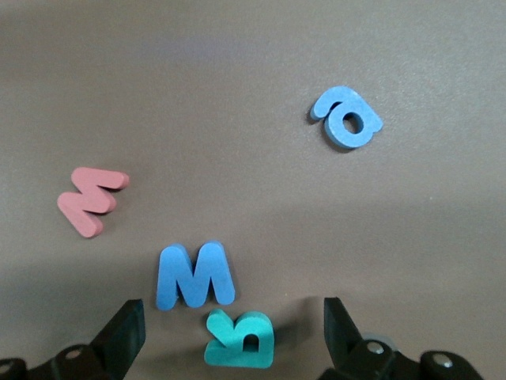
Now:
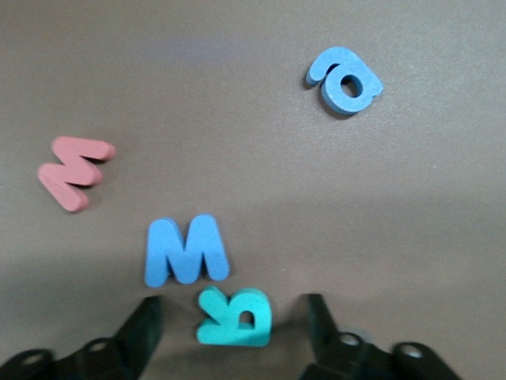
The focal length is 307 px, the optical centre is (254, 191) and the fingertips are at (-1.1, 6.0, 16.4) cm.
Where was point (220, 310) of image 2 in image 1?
[226, 333]
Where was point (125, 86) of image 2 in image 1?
[139, 119]
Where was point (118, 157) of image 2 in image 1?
[131, 186]
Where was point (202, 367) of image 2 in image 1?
out of view
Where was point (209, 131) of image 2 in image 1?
[218, 163]
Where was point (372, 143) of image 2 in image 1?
[372, 175]
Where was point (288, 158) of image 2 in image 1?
[292, 189]
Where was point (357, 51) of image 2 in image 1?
[358, 89]
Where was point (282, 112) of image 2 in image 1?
[287, 145]
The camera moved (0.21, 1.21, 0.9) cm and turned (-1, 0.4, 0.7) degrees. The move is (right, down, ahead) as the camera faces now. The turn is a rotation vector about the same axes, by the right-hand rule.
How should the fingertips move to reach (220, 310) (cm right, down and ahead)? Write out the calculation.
Same point in image 1: (226, 333)
Lens distortion: small
With the camera's turn undone = (226, 333) rotated by (1, -0.4, -0.7) degrees = (226, 327)
Shift in y = 327 - 310 = 17 px
Pixels from centre = 327 - 191 = 136 px
Depth = (focal length * move down - pixels from centre * move ahead) / shift = (307 * 1.21 - 136 * 0.9) / 17 = (371.47 - 122.4) / 17 = 249.07 / 17 = 14.7 cm
Right of the camera = (x - centre x) * depth / focal length = (220 - 254) * 14.7 / 307 = -1.6 cm
Down from the camera = (y - centre y) * depth / focal length = (310 - 191) * 14.7 / 307 = 5.7 cm
From the fingertips = (right, down, depth) - fingertips = (-1.6, 5.7, 14.7) - (-1.1, 6.0, 16.4) = (-0.5, -0.3, -1.7) cm
Between the fingers? yes
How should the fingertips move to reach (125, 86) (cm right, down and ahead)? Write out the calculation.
Same point in image 1: (139, 119)
Lens distortion: small
With the camera's turn undone = (139, 119) rotated by (1, -0.4, -0.7) degrees = (135, 115)
Shift in y = 115 - 86 = 29 px
Pixels from centre = 115 - 191 = -76 px
Depth = (focal length * move down - pixels from centre * move ahead) / shift = (307 * 1.21 - (-76) * 0.9) / 29 = (371.47 - (-68.4)) / 29 = 439.87 / 29 = 15.2 cm
Right of the camera = (x - centre x) * depth / focal length = (125 - 254) * 15.2 / 307 = -6.4 cm
Down from the camera = (y - centre y) * depth / focal length = (86 - 191) * 15.2 / 307 = -5.2 cm
From the fingertips = (right, down, depth) - fingertips = (-6.4, -5.2, 15.2) - (-1.1, 6.0, 16.4) = (-5.3, -11.2, -1.2) cm
Between the fingers? no
